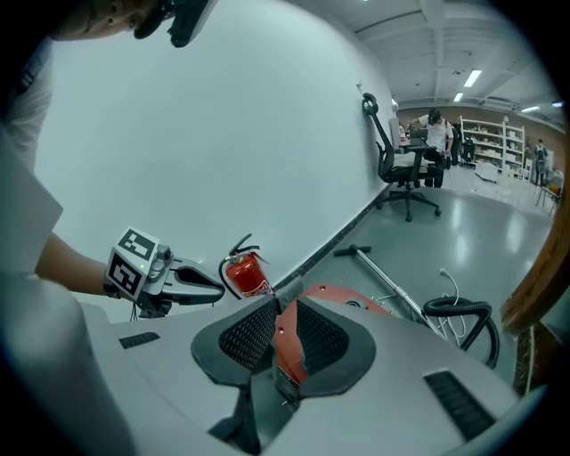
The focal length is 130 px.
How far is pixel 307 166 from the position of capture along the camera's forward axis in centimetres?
68.0

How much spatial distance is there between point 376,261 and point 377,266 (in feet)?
0.46

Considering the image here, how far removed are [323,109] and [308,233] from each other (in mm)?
781

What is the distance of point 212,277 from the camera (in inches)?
8.71

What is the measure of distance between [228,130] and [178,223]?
0.38 meters

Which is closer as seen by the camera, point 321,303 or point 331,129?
point 321,303

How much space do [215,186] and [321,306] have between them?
19.68 inches

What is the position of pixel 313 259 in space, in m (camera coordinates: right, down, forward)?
(0.165, 0.208, 0.860)

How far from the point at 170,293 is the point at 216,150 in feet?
1.53

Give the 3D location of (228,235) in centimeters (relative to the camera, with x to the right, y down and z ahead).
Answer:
(-23.5, 3.1, 50.9)

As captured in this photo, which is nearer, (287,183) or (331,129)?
(287,183)

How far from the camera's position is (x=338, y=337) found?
61 millimetres

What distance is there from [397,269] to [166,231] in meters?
1.12

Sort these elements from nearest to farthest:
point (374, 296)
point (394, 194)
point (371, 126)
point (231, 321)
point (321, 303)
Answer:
point (231, 321), point (321, 303), point (374, 296), point (371, 126), point (394, 194)

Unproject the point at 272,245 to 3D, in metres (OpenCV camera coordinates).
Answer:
(-0.076, 0.086, 0.652)

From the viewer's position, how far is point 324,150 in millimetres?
736

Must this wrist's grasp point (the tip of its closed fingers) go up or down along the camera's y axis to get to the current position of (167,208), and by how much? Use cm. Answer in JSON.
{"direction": "up", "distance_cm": 11.6}

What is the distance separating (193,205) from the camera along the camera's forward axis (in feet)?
1.34

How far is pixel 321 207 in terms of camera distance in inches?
32.38

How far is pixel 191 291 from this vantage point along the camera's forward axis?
17.4 centimetres

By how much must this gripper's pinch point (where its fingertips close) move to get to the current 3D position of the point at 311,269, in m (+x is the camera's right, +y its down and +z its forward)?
(0.163, 0.223, 0.760)

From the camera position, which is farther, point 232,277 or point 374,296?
point 374,296

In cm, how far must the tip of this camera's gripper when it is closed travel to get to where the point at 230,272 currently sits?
42.1

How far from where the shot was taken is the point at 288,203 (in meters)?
0.66

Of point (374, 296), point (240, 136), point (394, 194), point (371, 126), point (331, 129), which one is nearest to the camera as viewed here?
point (240, 136)

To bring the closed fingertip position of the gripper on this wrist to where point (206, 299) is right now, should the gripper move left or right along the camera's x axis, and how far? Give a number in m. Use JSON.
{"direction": "left", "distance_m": 0.127}

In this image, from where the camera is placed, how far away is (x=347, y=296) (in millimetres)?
237
